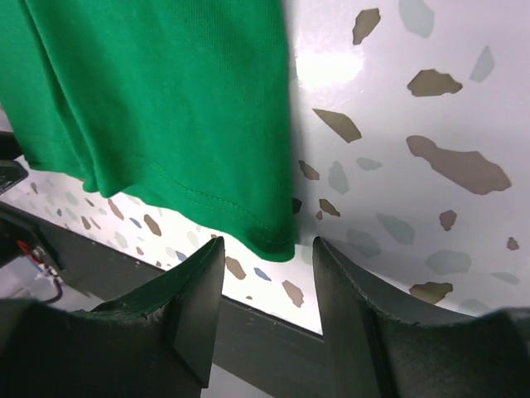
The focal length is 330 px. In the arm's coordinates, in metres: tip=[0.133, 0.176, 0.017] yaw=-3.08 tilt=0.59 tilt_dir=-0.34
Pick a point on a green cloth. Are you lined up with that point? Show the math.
Green cloth: pixel (155, 99)
Where the gripper would land: (269, 242)
Offset right in the picture ~ -0.056 m
Offset up in the picture ~ 0.057 m
Picture right, in the arm's axes = (cos(yaw), sin(yaw)) = (cos(-3.08), sin(-3.08)) = (-0.998, -0.062)
Picture up, in the arm's axes = (-sin(yaw), cos(yaw)) = (0.062, -0.998)
Move = offset right * picture right + offset up * picture up = -0.056 * (-0.998, -0.062) + 0.057 * (0.062, -0.998) = (0.059, -0.053) m
New position = tip + move = (0.133, 0.176) + (0.059, -0.053) = (0.192, 0.123) m
Distance to move = sqrt(0.059**2 + (-0.053)**2) = 0.079 m
Lined up (within 0.02 m)? 0.079 >= 0.02, so no
